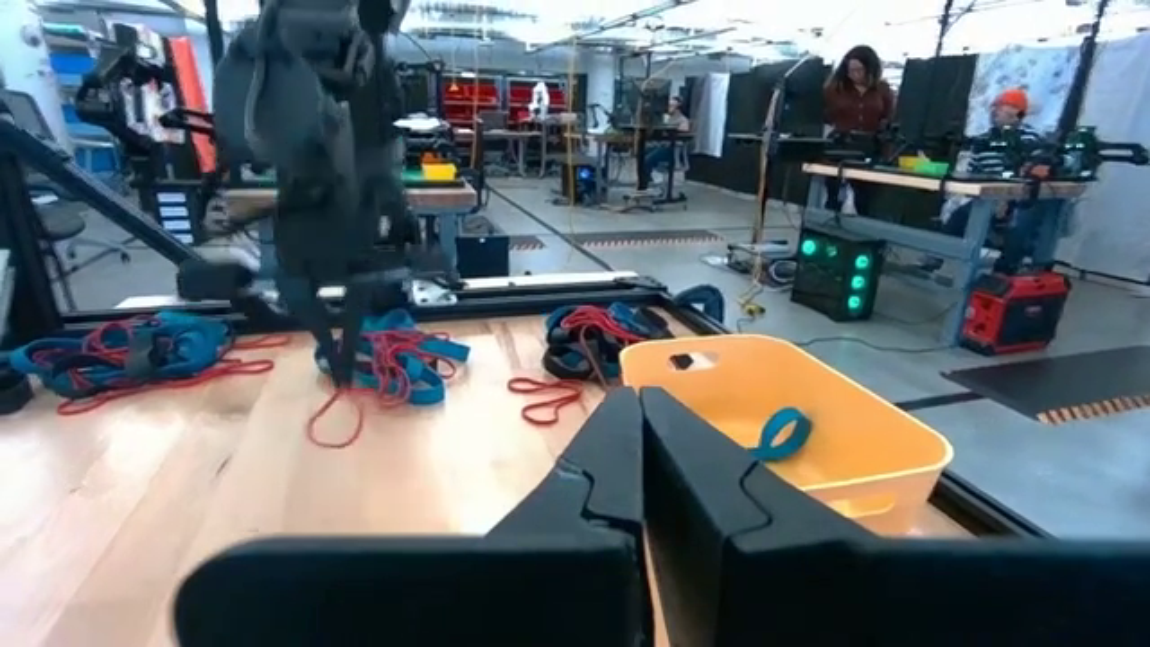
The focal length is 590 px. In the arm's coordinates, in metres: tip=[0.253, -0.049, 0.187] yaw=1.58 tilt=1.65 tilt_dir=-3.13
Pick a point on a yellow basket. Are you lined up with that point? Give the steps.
Yellow basket: pixel (872, 459)
Going straight down, the gripper lands: below the picture
Offset right in the picture ≈ 0.191 m
Offset up in the picture ≈ 0.242 m
Picture right, in the arm's axes = (cos(yaw), sin(yaw)) = (cos(1.58), sin(1.58)) = (-0.009, 1.000)
Picture up, in the arm's axes = (-sin(yaw), cos(yaw)) = (-1.000, -0.009)
Move = offset right × picture right + offset up × picture up = 0.191 × (-0.009, 1.000) + 0.242 × (-1.000, -0.009) = (-0.244, 0.189) m
New position = tip + move = (0.253, -0.049) + (-0.244, 0.189) = (0.009, 0.140) m
Distance to move = √((-0.244)² + 0.189²) = 0.309 m
Lined up (within 0.02 m)? 0.309 ≥ 0.02, so no
